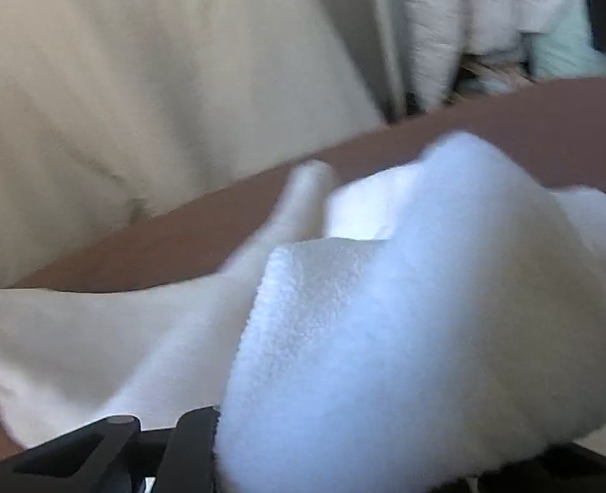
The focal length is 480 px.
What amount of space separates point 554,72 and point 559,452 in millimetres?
1344

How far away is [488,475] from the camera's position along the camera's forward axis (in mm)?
71

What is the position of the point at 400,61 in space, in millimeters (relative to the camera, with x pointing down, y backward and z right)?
(-461, -1134, 239)

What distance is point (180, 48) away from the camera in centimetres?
84.0

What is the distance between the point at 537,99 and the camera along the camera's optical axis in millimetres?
726

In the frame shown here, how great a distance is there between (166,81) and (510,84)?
0.922m

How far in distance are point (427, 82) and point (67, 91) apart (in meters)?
0.813

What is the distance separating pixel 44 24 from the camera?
2.311 ft

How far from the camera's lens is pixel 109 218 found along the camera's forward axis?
839 mm

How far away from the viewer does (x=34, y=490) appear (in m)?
0.061

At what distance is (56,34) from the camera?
0.716m

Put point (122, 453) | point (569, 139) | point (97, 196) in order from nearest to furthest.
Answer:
point (122, 453)
point (569, 139)
point (97, 196)

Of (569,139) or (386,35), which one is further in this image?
(386,35)

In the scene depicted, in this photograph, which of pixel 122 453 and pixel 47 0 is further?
pixel 47 0

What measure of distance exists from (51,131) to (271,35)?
17.25 inches

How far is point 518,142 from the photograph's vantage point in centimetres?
59.5

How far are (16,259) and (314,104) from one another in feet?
2.095

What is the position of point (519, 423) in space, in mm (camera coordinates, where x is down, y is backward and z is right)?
(28, -71, 36)

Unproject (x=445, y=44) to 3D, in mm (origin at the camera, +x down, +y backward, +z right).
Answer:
(-484, -1057, 334)

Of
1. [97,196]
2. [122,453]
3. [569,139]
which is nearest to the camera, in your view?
[122,453]

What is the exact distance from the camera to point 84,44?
735mm

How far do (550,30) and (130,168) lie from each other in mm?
1083

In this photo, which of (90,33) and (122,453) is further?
(90,33)
